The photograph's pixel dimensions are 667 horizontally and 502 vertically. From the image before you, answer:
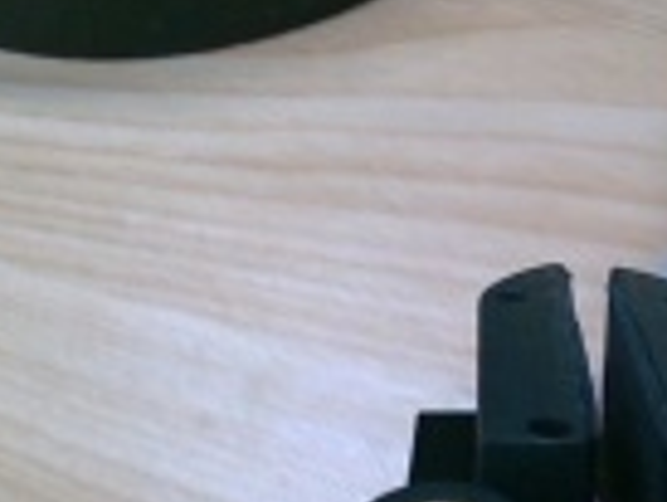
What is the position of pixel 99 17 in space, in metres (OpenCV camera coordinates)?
(-0.042, -0.043, 0.207)

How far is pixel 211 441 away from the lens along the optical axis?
0.498 feet

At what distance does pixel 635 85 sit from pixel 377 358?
0.237 feet

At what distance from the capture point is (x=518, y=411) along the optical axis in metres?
0.08

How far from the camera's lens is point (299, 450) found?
148 millimetres

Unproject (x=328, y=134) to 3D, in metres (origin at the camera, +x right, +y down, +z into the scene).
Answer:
(0.000, -0.020, 0.191)

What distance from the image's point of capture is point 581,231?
0.17 m

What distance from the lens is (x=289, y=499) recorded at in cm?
14.3

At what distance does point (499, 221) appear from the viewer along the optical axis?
170 mm

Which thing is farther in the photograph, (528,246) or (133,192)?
(133,192)

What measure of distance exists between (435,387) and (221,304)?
3.8 centimetres

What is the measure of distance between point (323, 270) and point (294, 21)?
0.205ft

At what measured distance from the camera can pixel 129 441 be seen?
0.15m

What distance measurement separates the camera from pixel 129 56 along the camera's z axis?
21.3 cm

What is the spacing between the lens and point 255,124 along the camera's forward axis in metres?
0.20

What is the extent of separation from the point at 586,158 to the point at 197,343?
0.231 feet

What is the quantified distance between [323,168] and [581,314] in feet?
0.18

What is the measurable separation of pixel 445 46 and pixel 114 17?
6.1 cm

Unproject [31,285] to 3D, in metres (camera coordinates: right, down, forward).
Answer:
(-0.047, 0.006, 0.178)
